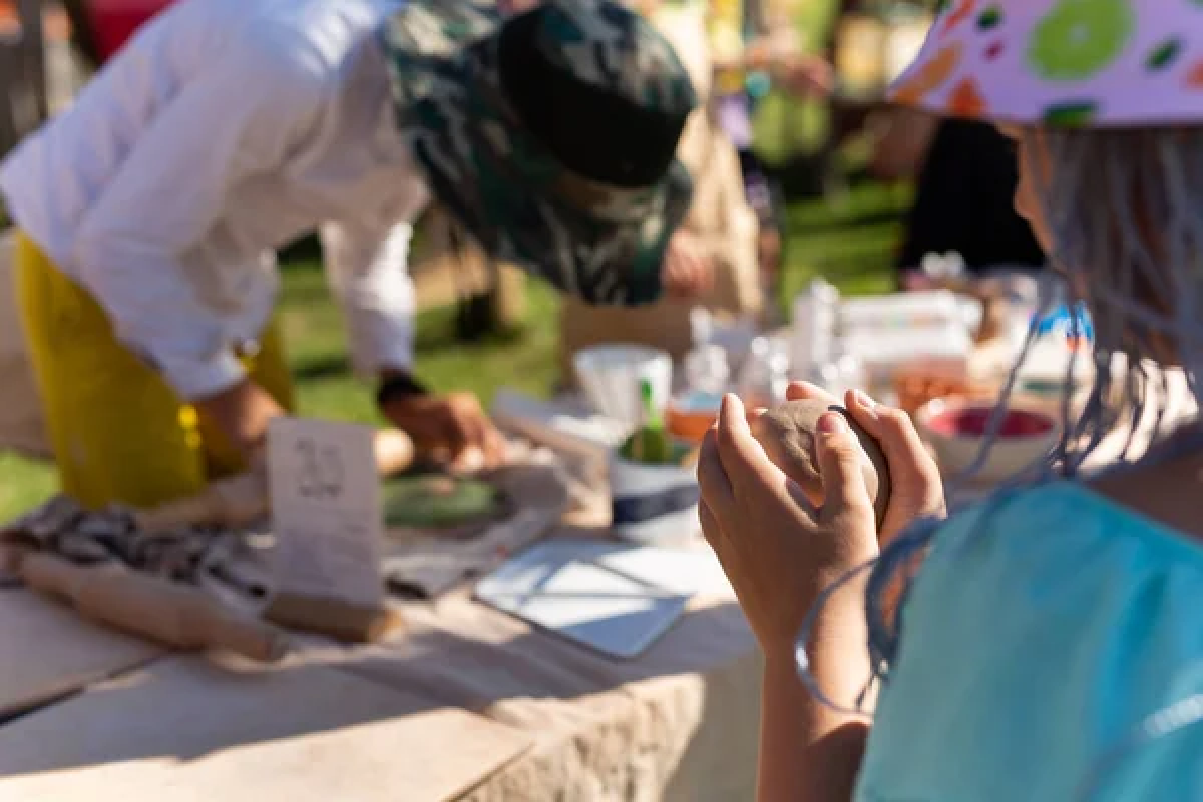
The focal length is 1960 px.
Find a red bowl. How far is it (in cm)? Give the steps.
Position in the image: (983, 422)
Opposite edges: (927, 422), (1053, 424)
Size in the image = √((1053 - 927)² + (424 - 422)²) = 126 px
Actual size ≈ 15.6 cm
Depth = focal length × actual size / size in the image = 1960 × 15.6 / 126 = 242.7 cm
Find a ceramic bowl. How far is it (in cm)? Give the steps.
Position in the image: (971, 432)
Opposite edges: (919, 430), (1055, 444)
Size in the image = √((1055 - 919)² + (444 - 430)²) = 137 px
Actual size ≈ 16.5 cm
Depth = focal length × actual size / size in the image = 1960 × 16.5 / 137 = 236.1 cm
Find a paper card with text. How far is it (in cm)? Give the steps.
Position in the image: (325, 510)
Opposite edges: (309, 420), (339, 600)
Size in the image = √((339 - 309)² + (600 - 420)²) = 182 px
Actual size ≈ 19.3 cm
Depth = focal length × actual size / size in the image = 1960 × 19.3 / 182 = 207.8 cm
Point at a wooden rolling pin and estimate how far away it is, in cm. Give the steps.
Position in the image: (255, 494)
Opposite edges: (139, 528), (412, 448)
Size in the image = √((412 - 139)² + (528 - 448)²) = 284 px
Actual size ≈ 33.0 cm
Depth = focal length × actual size / size in the image = 1960 × 33.0 / 284 = 227.7 cm
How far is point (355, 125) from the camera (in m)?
2.291
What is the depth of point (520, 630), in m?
2.035
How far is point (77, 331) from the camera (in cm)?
241.4
